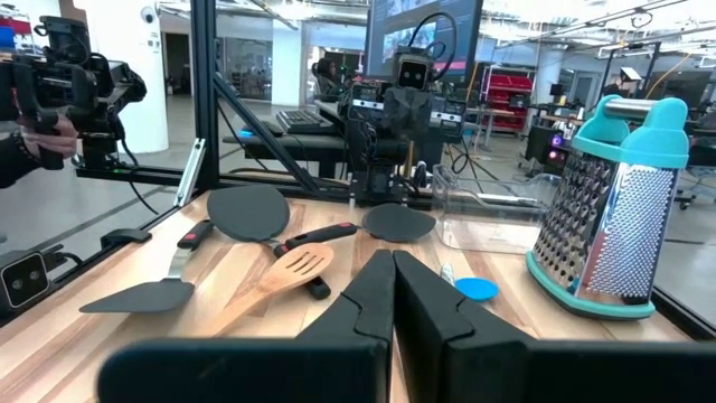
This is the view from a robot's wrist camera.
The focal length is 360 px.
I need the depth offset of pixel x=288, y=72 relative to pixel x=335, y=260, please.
166.0 in
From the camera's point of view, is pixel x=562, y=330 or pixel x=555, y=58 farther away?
pixel x=555, y=58
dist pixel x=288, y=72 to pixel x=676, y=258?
176.0 in
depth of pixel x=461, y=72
37.0 in
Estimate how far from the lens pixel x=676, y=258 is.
113.1 in
